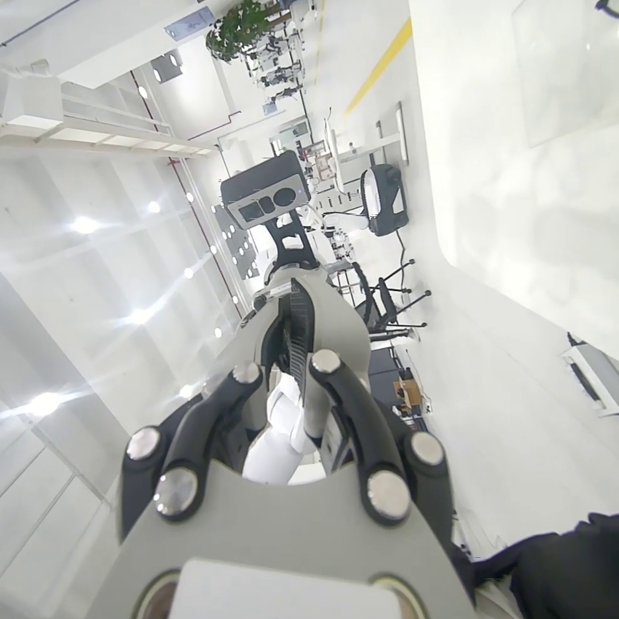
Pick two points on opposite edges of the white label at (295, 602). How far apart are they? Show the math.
Physical size ≈ 3.6 cm
Endpoints: (173, 602), (398, 602)
Size in pixels = 398 − 173 = 225 px
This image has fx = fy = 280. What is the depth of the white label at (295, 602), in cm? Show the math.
Depth = focal length × physical size ÷ size in pixels = 280 × 3.6 ÷ 225 = 4.5 cm
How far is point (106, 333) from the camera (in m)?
4.615
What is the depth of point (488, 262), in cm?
36.2
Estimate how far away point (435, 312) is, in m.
2.710
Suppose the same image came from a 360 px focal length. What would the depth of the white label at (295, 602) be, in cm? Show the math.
Depth = focal length × physical size ÷ size in pixels = 360 × 3.6 ÷ 225 = 5.8 cm
